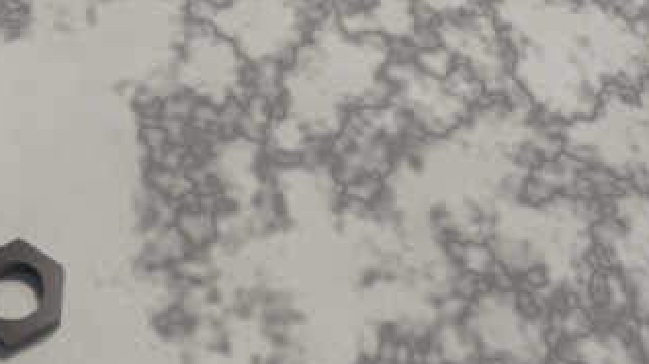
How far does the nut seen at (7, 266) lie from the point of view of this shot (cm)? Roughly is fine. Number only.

14

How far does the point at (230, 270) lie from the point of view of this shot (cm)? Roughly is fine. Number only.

16

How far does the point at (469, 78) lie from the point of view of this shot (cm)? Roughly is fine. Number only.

18

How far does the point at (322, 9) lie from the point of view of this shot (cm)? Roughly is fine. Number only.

18

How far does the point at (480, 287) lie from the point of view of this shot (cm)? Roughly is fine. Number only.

17

